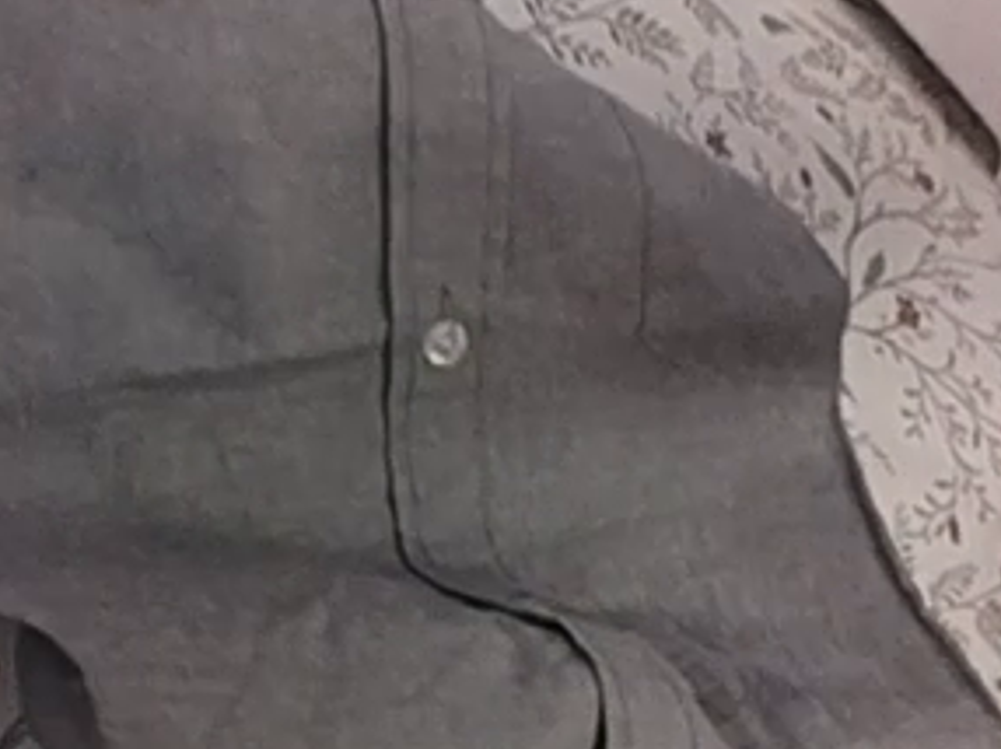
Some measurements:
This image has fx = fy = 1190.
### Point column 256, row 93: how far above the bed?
Around 6.2 cm.

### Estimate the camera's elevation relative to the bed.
Around 25.6 cm.

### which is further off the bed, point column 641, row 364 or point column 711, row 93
Point column 641, row 364.

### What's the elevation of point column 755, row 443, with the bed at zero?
Around 3.2 cm.

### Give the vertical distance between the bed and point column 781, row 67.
Around 0.0 cm.

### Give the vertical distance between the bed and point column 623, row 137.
Around 7.6 cm.

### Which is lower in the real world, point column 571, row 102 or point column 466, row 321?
Point column 466, row 321.

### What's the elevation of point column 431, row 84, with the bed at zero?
Around 7.6 cm.

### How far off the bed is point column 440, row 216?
Around 5.7 cm.

